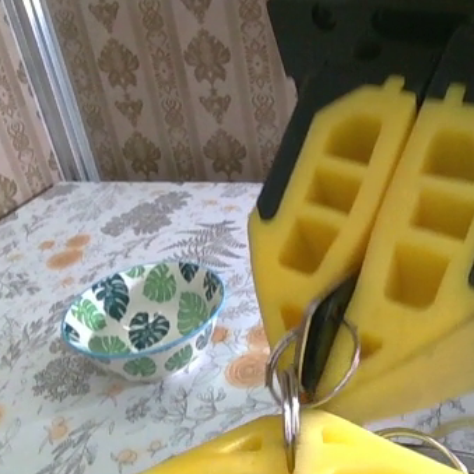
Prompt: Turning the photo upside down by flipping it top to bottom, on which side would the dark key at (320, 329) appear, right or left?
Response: right

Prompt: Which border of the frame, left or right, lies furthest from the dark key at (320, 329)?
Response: left

